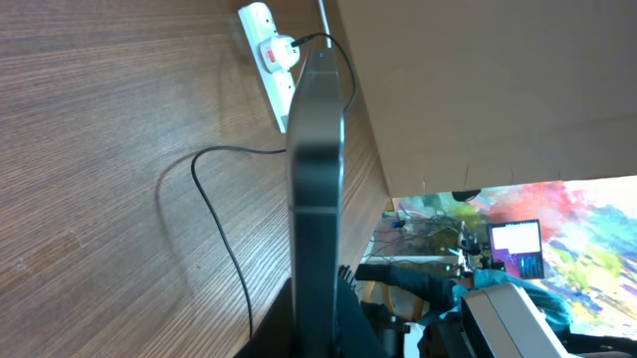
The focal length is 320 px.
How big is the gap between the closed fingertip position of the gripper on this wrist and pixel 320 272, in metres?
0.038

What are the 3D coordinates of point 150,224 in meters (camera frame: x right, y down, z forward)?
(-0.178, 0.047, 0.340)

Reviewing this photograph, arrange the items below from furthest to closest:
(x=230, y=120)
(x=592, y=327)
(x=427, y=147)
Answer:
(x=592, y=327) → (x=427, y=147) → (x=230, y=120)

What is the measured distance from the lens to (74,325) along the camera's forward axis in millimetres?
271

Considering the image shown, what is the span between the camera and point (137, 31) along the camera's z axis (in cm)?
34.8

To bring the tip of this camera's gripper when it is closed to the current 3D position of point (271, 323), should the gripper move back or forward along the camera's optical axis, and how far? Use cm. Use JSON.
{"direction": "back", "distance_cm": 3.0}

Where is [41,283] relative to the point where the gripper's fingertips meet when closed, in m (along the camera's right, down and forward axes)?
(-0.222, 0.050, 0.160)

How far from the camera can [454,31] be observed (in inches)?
28.33

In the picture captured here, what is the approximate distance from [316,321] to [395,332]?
1.597 ft

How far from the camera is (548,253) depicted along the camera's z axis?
7.797ft

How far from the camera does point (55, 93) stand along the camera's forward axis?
10.95 inches

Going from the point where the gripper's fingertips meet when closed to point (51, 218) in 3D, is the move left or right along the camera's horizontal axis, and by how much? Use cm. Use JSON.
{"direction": "left", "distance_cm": 22.2}

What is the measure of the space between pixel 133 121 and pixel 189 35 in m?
0.147

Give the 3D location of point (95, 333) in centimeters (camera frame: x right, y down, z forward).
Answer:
(-20.0, 13.7, 28.4)

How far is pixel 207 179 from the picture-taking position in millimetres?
410

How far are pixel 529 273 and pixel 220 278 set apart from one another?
8.591ft

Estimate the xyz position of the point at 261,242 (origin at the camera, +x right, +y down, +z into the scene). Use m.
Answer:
(-0.086, 0.093, 0.482)

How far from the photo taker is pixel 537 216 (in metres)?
2.288

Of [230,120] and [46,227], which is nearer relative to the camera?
[46,227]

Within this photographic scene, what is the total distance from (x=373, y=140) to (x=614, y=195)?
6.847 ft

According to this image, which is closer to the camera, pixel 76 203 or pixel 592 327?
pixel 76 203

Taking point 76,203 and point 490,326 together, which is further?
point 76,203

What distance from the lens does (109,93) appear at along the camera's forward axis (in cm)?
31.7

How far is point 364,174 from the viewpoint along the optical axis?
33.45 inches

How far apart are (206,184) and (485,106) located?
2.221 ft

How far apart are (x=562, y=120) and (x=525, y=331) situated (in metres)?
0.779

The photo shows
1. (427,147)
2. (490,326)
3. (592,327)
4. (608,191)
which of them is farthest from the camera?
(592,327)
